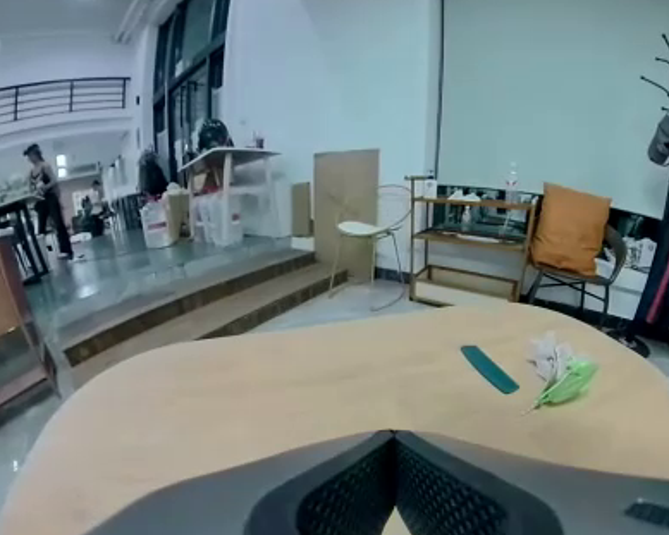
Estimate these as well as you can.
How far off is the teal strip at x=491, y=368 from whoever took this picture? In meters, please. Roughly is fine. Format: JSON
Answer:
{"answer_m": 0.31}
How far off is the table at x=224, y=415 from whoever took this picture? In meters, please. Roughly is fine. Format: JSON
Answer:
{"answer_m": 0.28}
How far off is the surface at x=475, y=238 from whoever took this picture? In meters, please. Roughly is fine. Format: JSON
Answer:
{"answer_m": 1.45}
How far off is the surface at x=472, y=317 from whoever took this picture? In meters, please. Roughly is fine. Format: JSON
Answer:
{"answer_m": 0.46}
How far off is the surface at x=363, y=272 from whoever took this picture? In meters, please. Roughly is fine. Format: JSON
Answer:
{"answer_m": 2.01}
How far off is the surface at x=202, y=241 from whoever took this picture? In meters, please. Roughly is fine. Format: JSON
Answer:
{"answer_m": 2.46}
